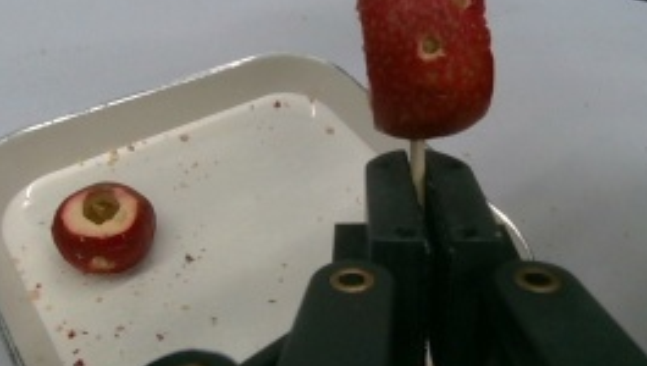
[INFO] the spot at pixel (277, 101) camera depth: 23.8 cm
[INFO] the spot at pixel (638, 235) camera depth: 21.9 cm
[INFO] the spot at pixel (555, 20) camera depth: 33.6 cm
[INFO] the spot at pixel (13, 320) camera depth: 14.9 cm
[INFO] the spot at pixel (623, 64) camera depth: 31.3 cm
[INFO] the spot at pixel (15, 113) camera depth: 21.6 cm
